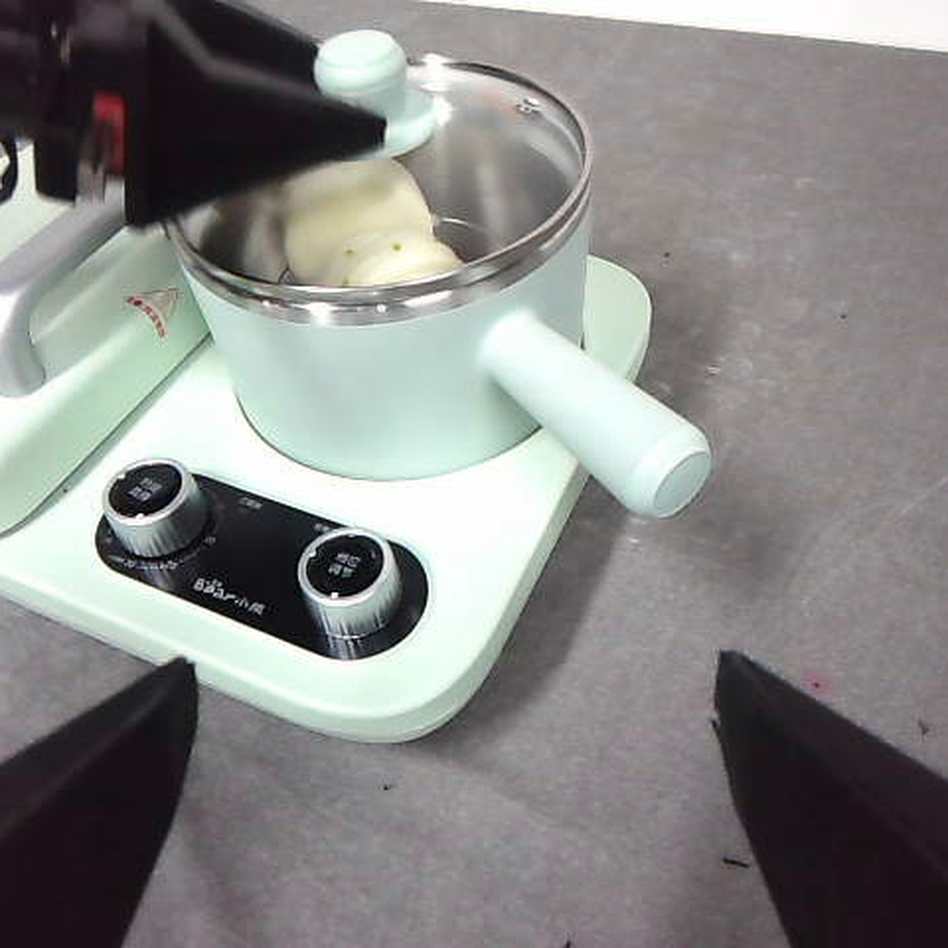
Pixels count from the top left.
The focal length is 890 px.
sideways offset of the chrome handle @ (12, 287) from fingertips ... 16.4 centimeters left.
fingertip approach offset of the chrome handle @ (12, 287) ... 23.2 centimeters.
